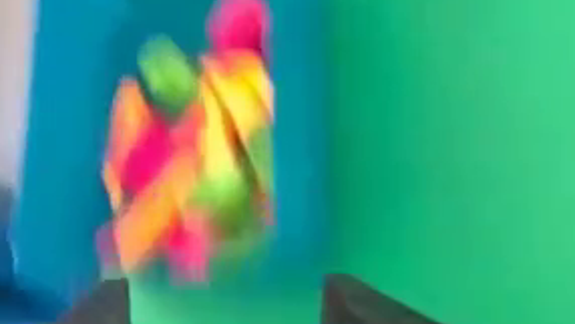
<question>The spot at pixel (x=123, y=75) is how far from the camera (centimeters)? Round it. Number only.</question>
<answer>34</answer>
<question>Estimate the true distance between the spot at pixel (x=196, y=196) and the spot at pixel (x=77, y=274). In centimeters, please. Round it. Number only.</question>
<answer>7</answer>
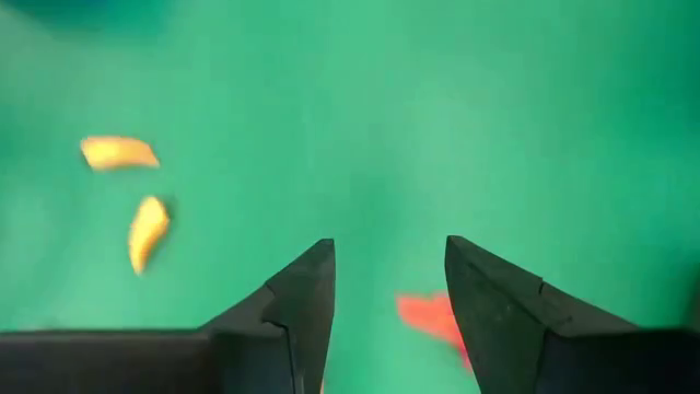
<question>The spot at pixel (x=73, y=293) is how far from the camera (centimeters)? Round it. Number only.</question>
<answer>30</answer>
<question>Estimate the true distance between the spot at pixel (x=505, y=89) and the spot at pixel (x=469, y=264). In centimeters, please. Round it. Number only.</question>
<answer>23</answer>
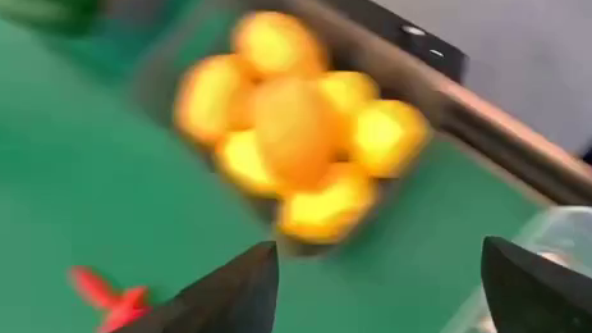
<question>The spot at pixel (x=287, y=127) is how far from the camera (centimeters)? Round it. Number only.</question>
<answer>27</answer>
<question>Estimate the true distance between the spot at pixel (x=546, y=182) and the spot at pixel (x=206, y=162). In centimeters, please. Round it. Number only.</question>
<answer>28</answer>
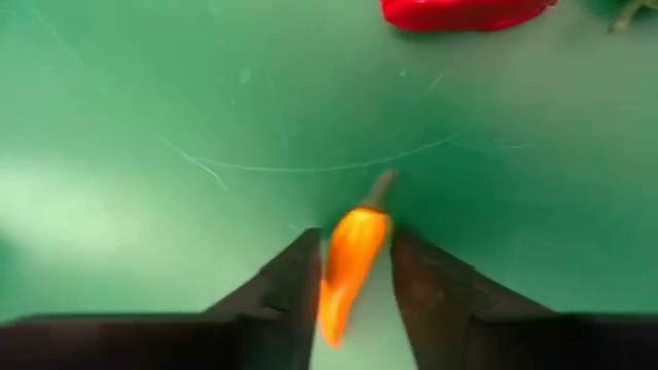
<question>The spot at pixel (x=295, y=85) is how far from the camera (centimeters)? Round it. Number only.</question>
<answer>10</answer>
<question>Estimate the true distance between the spot at pixel (x=279, y=175) and the spot at pixel (x=335, y=280). In centimeters, please. Round it. Number only.</question>
<answer>4</answer>
